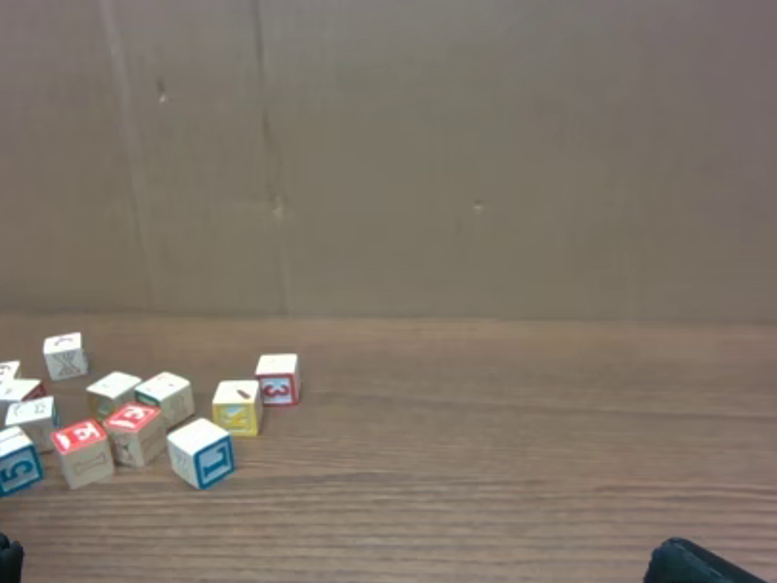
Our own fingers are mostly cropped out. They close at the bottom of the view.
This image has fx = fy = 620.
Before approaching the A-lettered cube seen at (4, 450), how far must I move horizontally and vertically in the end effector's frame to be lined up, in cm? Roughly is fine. Move the gripper 23 cm left and 16 cm down.
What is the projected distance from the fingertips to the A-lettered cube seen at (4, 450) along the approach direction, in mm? Close to 262 mm.
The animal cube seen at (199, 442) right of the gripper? No
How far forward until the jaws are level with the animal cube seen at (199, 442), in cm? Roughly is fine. 26 cm from the fingertips.
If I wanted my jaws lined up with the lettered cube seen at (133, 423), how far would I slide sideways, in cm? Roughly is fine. 15 cm left or so.
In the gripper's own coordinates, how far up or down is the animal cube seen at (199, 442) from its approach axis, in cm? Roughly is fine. The up/down offset of the animal cube seen at (199, 442) from the tool axis, in the gripper's own frame, is 15 cm down.
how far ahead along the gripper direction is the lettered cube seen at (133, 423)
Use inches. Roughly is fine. Around 11 in to go.
